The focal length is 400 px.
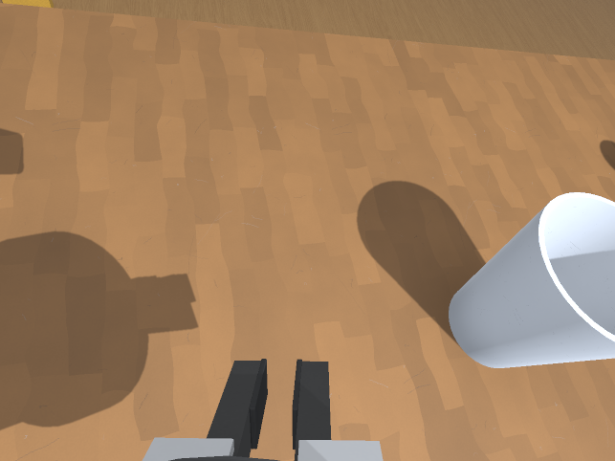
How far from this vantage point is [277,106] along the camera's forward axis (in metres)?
0.32

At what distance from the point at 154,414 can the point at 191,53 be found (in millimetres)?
269

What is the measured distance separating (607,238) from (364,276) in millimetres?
138

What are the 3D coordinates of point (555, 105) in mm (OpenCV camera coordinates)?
(257, -129, 417)

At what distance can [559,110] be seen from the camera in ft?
1.36

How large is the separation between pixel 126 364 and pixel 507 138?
0.36 m

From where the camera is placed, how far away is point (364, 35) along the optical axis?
1.93 m

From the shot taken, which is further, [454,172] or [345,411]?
[454,172]

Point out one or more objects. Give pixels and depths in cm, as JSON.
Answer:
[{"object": "cup", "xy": [537, 307], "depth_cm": 18.7}]

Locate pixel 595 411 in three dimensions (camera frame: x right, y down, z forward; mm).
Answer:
(187, 118, 259)

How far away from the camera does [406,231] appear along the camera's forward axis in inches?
11.56

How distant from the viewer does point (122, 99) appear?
0.955ft

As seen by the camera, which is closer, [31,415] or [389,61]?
[31,415]

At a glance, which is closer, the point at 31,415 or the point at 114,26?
the point at 31,415

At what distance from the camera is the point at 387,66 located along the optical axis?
38.3cm

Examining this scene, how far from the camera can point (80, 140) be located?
0.27m

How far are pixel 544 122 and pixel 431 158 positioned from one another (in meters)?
0.15

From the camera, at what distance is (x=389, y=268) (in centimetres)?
27.5
